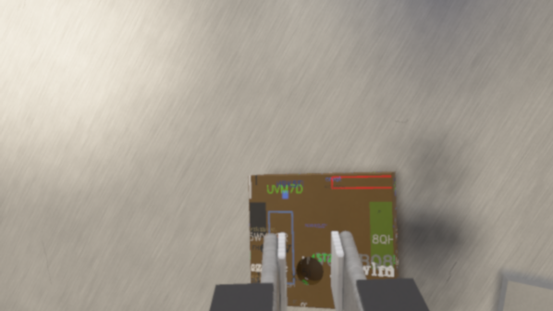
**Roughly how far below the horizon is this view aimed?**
72 deg

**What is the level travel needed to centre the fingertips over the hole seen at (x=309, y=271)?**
2 centimetres

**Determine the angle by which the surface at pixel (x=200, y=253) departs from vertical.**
90 deg

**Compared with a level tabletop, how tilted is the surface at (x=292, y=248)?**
0 deg

